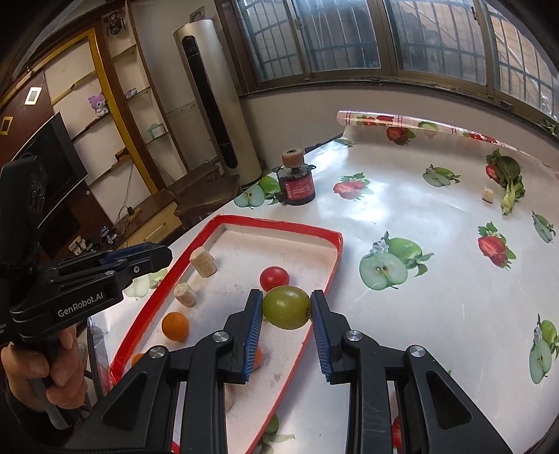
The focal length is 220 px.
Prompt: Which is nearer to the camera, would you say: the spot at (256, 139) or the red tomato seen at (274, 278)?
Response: the red tomato seen at (274, 278)

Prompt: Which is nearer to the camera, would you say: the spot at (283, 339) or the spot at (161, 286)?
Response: the spot at (283, 339)

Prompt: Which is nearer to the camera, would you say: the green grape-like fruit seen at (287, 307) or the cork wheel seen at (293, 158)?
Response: the green grape-like fruit

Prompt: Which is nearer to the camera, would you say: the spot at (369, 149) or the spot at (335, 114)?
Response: the spot at (369, 149)

